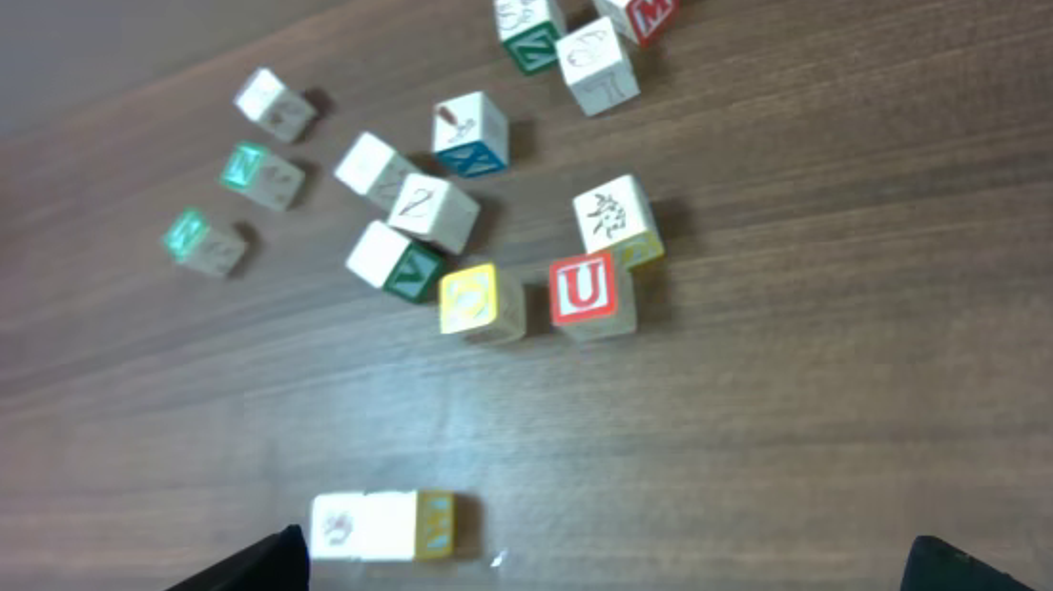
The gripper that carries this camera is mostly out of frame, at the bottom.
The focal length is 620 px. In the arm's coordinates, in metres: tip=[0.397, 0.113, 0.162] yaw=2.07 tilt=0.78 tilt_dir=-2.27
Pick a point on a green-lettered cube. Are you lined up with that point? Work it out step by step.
Green-lettered cube: pixel (395, 264)
Spot straight below the gripper: (749, 539)
Error right in the image ≈ -0.168 m
Error up in the image ≈ 0.131 m
Image right, in the arm's axes = (cos(yaw), sin(yaw)) = (cos(2.07), sin(2.07)) = (-0.479, 0.878)
Image up, in the arm's axes = (-sin(yaw), cos(yaw)) = (-0.878, -0.479)
Move = error right × image right + error up × image up = -0.168 × (-0.479, 0.878) + 0.131 × (-0.878, -0.479) = (-0.035, -0.210) m
Goal = tip + move = (0.397, 0.113) + (-0.035, -0.210) = (0.362, -0.097) m
Distance to move = √((-0.035)² + (-0.210)²) = 0.213 m
Lined up (within 0.02 m)? 0.213 ≥ 0.02, so no
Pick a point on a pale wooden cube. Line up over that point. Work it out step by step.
Pale wooden cube: pixel (273, 105)
Spot straight below the gripper: (749, 539)
Error right in the image ≈ -0.282 m
Error up in the image ≈ 0.258 m
Image right, in the arm's axes = (cos(yaw), sin(yaw)) = (cos(2.07), sin(2.07)) = (-0.479, 0.878)
Image up, in the arm's axes = (-sin(yaw), cos(yaw)) = (-0.878, -0.479)
Move = error right × image right + error up × image up = -0.282 × (-0.479, 0.878) + 0.258 × (-0.878, -0.479) = (-0.091, -0.371) m
Goal = tip + move = (0.397, 0.113) + (-0.091, -0.371) = (0.306, -0.258) m
Distance to move = √((-0.091)² + (-0.371)²) = 0.382 m
Lined up already (within 0.02 m)? 0.382 ≥ 0.02, so no
